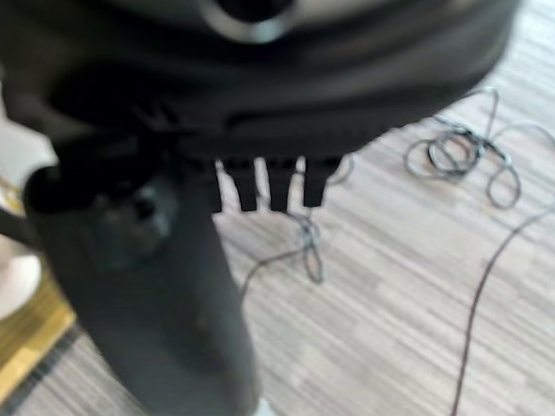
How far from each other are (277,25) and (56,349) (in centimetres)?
69.6

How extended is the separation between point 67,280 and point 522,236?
0.803m

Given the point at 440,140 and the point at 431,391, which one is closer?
the point at 431,391

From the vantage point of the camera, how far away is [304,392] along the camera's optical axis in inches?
19.46

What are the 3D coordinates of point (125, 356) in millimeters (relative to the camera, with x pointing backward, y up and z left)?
(-84, -44, 45)

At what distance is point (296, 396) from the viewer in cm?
49.1

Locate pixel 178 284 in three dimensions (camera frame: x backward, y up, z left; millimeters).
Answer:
(-80, -22, 28)

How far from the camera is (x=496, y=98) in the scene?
77.4 cm

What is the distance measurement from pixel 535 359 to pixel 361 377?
13.11 inches

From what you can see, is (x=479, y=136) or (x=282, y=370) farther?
(x=479, y=136)

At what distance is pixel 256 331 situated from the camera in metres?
0.535

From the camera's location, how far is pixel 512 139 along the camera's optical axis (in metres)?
0.719

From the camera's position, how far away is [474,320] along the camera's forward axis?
0.544 m

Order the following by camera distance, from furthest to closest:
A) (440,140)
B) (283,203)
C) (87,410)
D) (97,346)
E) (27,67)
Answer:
(440,140), (87,410), (283,203), (97,346), (27,67)

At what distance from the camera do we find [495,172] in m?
0.681

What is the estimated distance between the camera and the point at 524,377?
504mm

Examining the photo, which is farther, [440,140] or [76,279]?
[440,140]

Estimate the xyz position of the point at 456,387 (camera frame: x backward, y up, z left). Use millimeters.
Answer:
(-498, -322, -321)

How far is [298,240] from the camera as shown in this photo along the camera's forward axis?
1.999 feet

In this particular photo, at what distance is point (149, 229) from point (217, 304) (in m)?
0.038

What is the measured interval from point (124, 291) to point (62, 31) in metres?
0.058

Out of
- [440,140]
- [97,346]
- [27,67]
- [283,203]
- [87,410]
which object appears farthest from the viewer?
[440,140]

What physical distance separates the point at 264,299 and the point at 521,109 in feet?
2.737
